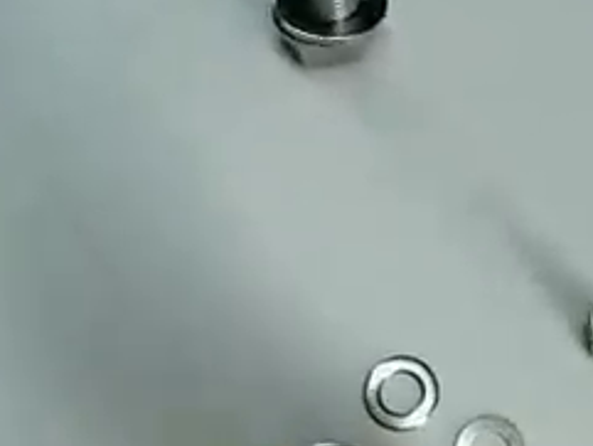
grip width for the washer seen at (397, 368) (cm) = 1.9
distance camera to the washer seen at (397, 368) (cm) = 13.1
